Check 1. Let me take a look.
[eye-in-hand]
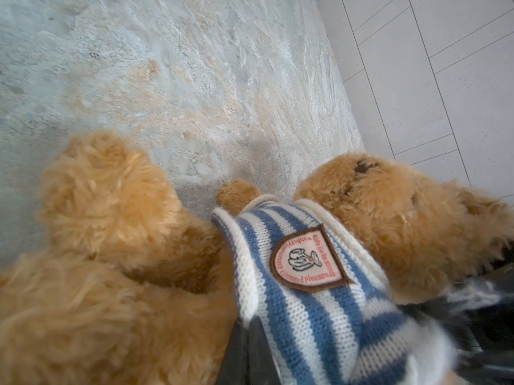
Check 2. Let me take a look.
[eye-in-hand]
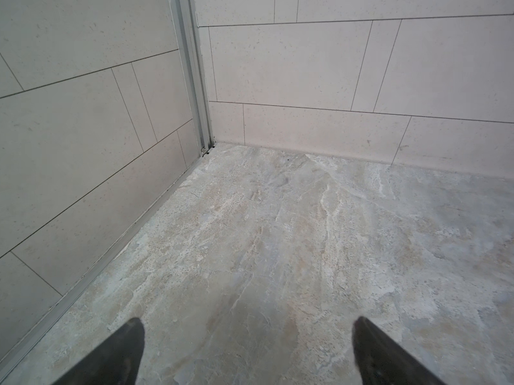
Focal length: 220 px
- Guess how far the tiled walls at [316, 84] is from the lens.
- about 41 centimeters
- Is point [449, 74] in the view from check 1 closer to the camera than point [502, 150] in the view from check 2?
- no
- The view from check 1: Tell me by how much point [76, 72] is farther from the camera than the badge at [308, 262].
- about 5 centimeters
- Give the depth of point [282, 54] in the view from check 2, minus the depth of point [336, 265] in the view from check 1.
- 29 centimeters
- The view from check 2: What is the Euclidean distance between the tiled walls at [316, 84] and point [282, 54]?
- about 8 centimeters
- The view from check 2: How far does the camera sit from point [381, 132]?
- about 42 centimeters
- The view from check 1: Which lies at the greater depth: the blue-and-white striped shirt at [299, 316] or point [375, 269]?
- point [375, 269]
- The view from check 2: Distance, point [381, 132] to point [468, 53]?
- about 14 centimeters
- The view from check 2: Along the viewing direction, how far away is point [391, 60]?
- about 36 centimeters
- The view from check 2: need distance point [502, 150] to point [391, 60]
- about 23 centimeters
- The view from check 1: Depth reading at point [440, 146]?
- about 57 centimeters
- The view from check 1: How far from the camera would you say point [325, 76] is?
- about 52 centimeters
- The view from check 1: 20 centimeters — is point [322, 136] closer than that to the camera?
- no
